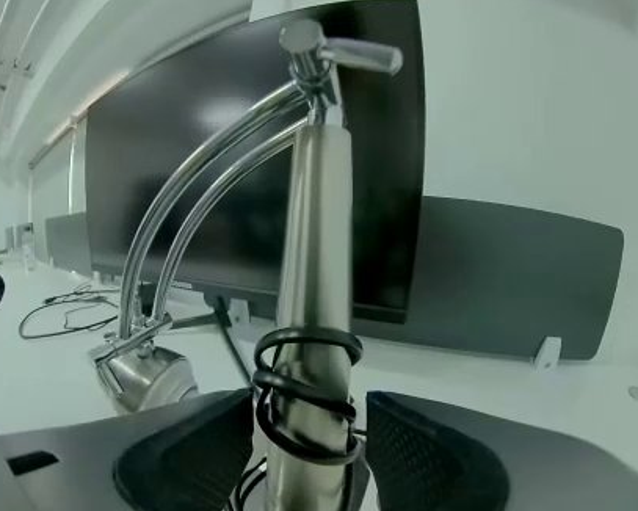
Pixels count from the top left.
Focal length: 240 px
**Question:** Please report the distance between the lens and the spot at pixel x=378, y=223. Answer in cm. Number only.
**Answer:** 22.9

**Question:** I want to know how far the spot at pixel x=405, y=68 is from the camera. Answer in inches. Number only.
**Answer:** 7.6

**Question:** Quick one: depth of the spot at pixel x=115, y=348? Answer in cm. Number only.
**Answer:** 10.2

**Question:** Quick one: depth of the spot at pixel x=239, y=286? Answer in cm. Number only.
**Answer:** 28.7

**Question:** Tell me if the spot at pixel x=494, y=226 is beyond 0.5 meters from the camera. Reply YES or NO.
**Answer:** NO

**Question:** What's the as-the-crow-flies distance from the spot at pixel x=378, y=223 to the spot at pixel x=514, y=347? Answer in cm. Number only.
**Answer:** 32.3

